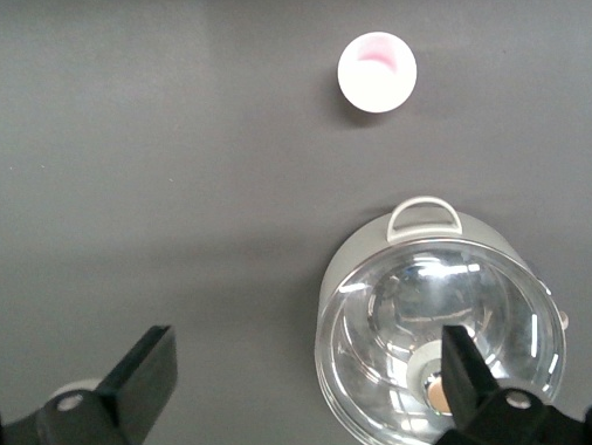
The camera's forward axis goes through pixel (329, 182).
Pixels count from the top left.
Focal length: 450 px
Query: I need the 3D location of the pink cup in the camera's coordinate frame (x forward, y left, z up). What is it in centimeters?
Result: 52.4, -5.5, 12.7
